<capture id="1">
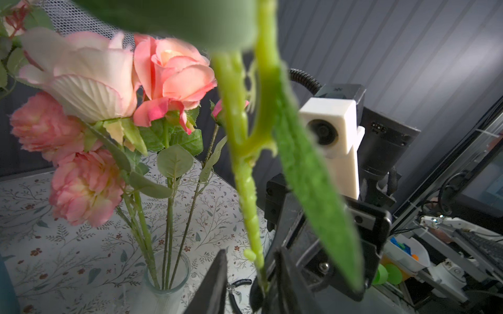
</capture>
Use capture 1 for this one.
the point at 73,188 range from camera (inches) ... 5.9
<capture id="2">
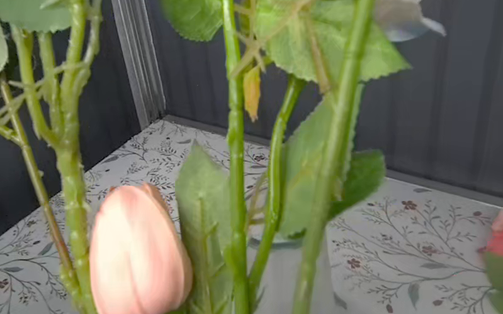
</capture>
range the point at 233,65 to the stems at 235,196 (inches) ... 1.6
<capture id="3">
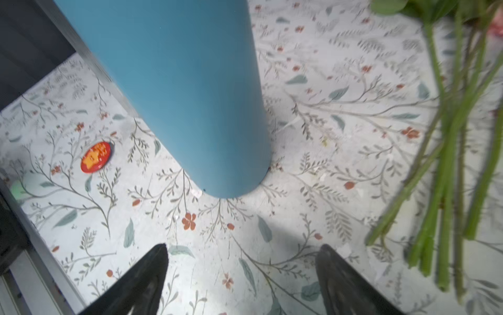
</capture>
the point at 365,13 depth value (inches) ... 12.1
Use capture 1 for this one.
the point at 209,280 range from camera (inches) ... 2.8
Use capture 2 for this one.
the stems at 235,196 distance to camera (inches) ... 5.5
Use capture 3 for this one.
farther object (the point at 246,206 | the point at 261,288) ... point at 246,206
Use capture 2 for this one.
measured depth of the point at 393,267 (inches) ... 20.2
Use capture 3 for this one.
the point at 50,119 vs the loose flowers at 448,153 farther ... point at 50,119
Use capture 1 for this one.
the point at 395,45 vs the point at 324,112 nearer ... point at 324,112
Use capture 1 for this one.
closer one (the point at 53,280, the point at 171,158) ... point at 171,158
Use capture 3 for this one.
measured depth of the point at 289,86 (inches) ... 10.3
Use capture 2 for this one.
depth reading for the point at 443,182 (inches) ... 25.6
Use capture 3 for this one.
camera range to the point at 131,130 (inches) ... 11.1
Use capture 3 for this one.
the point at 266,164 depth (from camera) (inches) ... 7.3
